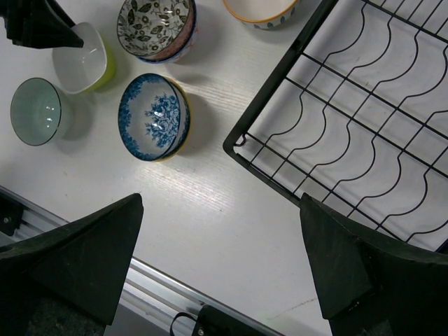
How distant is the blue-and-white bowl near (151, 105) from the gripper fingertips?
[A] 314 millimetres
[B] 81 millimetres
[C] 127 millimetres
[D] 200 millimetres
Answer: [A] 314 millimetres
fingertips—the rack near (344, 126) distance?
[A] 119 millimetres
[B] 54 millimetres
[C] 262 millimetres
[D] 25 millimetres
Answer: [C] 262 millimetres
